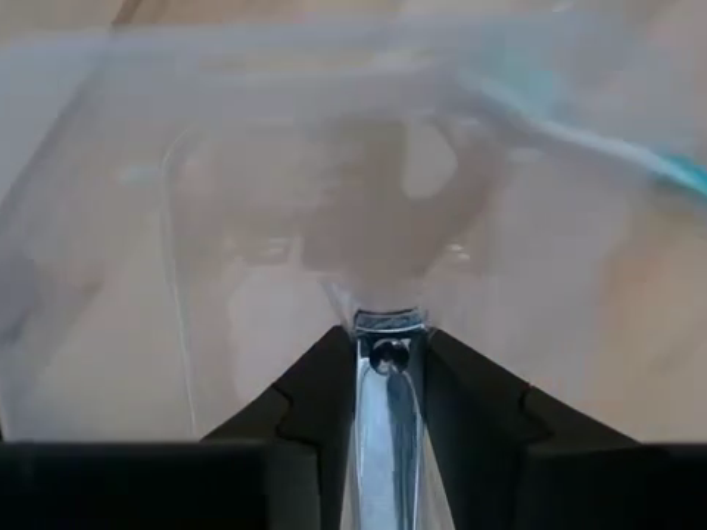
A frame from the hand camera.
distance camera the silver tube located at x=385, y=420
Maybe 11 cm.

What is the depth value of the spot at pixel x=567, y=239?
It's about 17 cm away.

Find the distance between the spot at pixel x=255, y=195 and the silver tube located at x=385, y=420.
Roughly 10 cm.

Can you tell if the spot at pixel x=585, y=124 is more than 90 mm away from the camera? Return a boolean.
True

